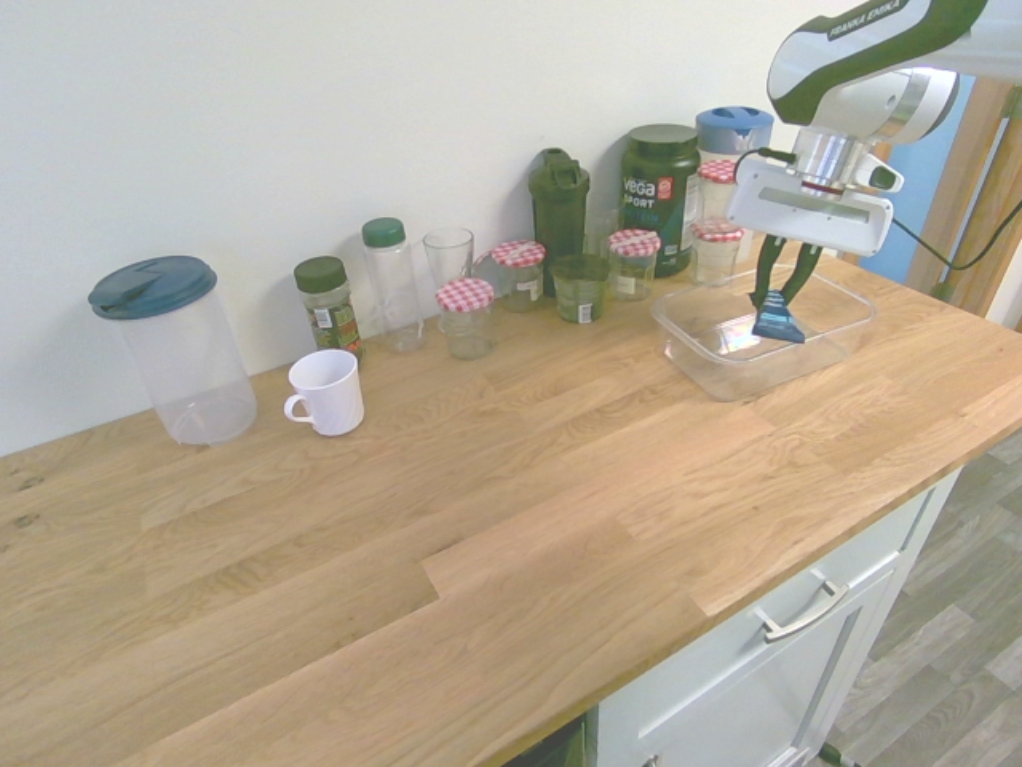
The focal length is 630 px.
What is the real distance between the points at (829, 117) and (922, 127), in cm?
9.1
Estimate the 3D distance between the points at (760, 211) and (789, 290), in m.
0.114
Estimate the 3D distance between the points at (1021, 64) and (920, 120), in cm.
18.4
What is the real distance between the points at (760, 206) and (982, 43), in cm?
32.6
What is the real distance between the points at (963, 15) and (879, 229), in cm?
35.5
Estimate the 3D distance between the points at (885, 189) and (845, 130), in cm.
13.4
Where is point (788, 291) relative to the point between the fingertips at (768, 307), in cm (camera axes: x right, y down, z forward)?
1.6, -1.8, -2.2
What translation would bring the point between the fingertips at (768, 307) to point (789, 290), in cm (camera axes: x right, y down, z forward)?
1.7, -2.0, -2.4
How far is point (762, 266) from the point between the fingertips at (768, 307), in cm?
5.9
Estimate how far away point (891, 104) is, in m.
0.611
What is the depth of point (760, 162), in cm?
76.5
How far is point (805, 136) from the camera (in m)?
0.735
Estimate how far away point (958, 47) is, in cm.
46.2
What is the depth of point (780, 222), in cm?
77.9
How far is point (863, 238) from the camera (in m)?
0.776
